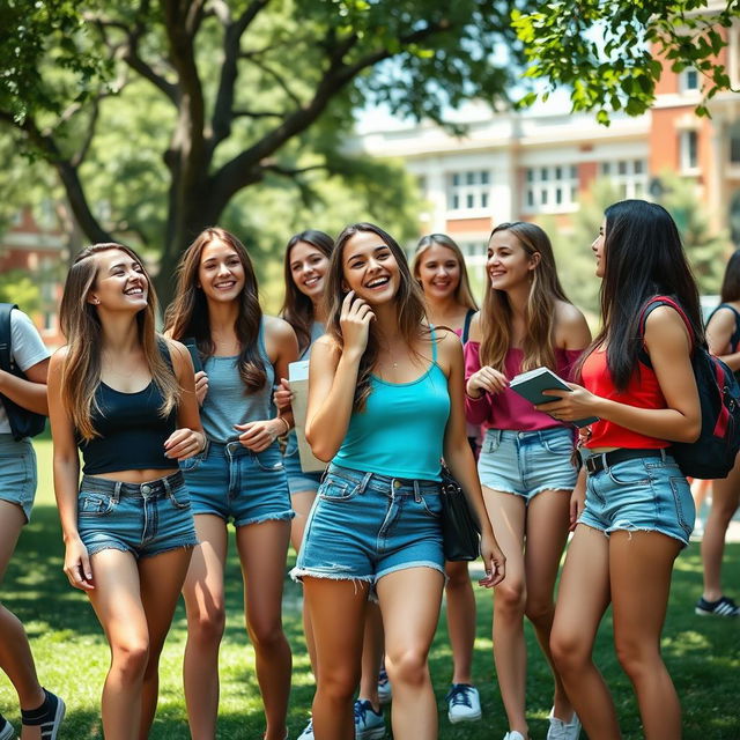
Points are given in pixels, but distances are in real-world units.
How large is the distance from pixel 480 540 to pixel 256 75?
2904cm

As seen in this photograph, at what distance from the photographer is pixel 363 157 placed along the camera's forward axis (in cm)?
2466

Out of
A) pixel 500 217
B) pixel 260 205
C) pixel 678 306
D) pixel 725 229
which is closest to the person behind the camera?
pixel 678 306

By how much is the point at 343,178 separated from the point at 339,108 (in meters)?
4.19

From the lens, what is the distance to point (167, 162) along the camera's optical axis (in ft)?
53.0

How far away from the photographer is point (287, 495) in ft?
18.1

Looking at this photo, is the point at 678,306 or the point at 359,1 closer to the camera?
the point at 678,306

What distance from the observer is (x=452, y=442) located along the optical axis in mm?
4688

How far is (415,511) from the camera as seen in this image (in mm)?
4383

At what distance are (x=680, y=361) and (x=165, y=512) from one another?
6.93 feet

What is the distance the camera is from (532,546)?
562cm

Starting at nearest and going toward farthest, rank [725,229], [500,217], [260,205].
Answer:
1. [260,205]
2. [725,229]
3. [500,217]

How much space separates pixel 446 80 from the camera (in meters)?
16.1

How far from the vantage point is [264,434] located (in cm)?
541

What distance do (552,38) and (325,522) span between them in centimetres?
331

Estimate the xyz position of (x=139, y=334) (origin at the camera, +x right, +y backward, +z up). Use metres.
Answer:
(-0.99, -4.93, 0.15)

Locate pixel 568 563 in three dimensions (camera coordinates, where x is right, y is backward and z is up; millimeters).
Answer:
(798, -4645, -779)

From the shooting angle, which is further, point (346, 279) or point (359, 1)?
point (359, 1)

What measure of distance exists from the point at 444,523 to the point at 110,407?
4.61 ft

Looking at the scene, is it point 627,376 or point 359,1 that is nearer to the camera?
point 627,376

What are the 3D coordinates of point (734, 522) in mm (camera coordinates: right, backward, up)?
(4547, -14383, -1895)

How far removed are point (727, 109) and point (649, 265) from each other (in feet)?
154

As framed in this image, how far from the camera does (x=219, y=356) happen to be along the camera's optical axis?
5.64 m
